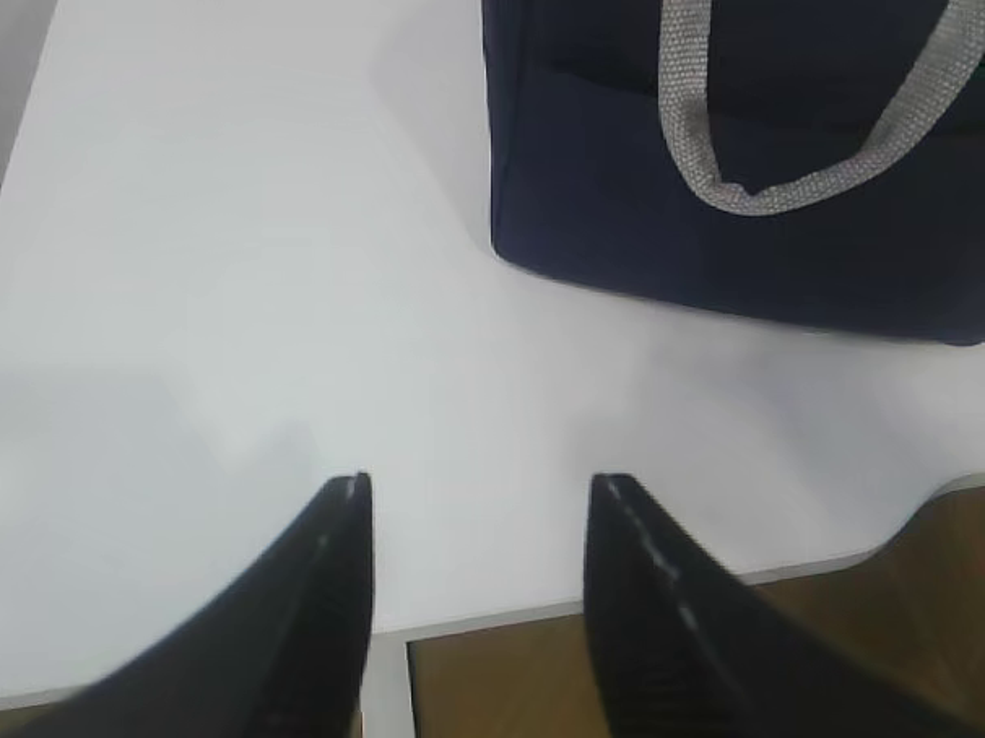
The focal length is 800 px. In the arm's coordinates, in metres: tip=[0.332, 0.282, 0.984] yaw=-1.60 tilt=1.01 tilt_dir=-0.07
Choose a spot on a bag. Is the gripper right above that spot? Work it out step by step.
Bag: pixel (828, 210)
Spot straight below the gripper: (448, 717)
Gap right in the picture ≈ 0.107 m
Gap up in the picture ≈ 0.127 m
Picture right, in the arm's axes = (cos(yaw), sin(yaw)) = (cos(-1.60), sin(-1.60)) = (-0.029, -1.000)
Picture up, in the arm's axes = (-sin(yaw), cos(yaw)) = (1.000, -0.029)
Move = gap right · picture right + gap up · picture up = 0.107 · (-0.029, -1.000) + 0.127 · (1.000, -0.029) = (0.124, -0.111) m
Target = tip + move = (0.332, 0.282) + (0.124, -0.111) = (0.456, 0.171) m
Distance to move = √(0.124² + (-0.111)²) = 0.166 m
Lined up (within 0.02 m)? 0.166 ≥ 0.02, so no
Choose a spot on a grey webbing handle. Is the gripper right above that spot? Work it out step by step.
Grey webbing handle: pixel (954, 51)
Spot straight below the gripper: (448, 717)
Gap right in the picture ≈ 0.117 m
Gap up in the picture ≈ 0.129 m
Picture right, in the arm's axes = (cos(yaw), sin(yaw)) = (cos(-1.60), sin(-1.60)) = (-0.029, -1.000)
Picture up, in the arm's axes = (-sin(yaw), cos(yaw)) = (1.000, -0.029)
Move = gap right · picture right + gap up · picture up = 0.117 · (-0.029, -1.000) + 0.129 · (1.000, -0.029) = (0.126, -0.121) m
Target = tip + move = (0.332, 0.282) + (0.126, -0.121) = (0.458, 0.161) m
Distance to move = √(0.126² + (-0.121)²) = 0.175 m
Lined up (within 0.02 m)? 0.175 ≥ 0.02, so no
